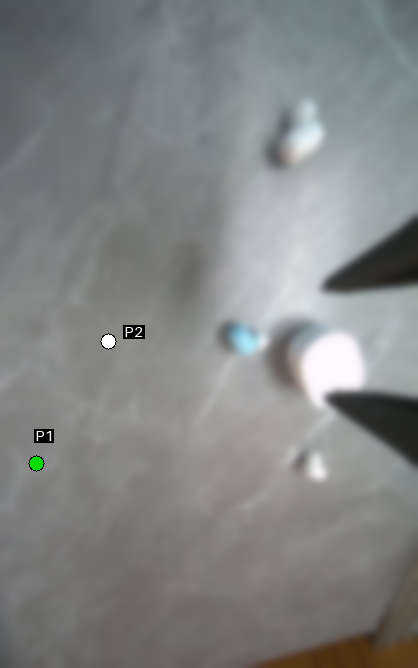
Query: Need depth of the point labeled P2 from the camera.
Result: 149 millimeters.
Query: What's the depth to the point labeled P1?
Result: 170 millimeters.
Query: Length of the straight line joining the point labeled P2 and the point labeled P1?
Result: 107 millimeters.
